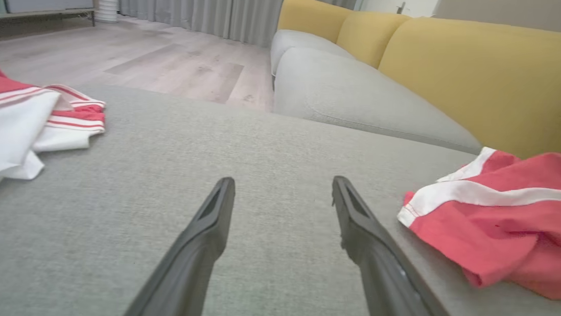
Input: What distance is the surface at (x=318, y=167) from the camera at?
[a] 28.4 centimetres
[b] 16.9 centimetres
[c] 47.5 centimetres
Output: [a] 28.4 centimetres
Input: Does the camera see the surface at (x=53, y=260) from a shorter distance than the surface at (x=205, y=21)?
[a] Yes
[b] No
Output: [a] Yes
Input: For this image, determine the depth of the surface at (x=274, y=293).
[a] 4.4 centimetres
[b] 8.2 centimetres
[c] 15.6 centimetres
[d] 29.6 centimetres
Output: [c] 15.6 centimetres
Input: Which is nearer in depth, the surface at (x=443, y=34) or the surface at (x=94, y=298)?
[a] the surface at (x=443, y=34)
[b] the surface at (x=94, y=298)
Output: [b] the surface at (x=94, y=298)
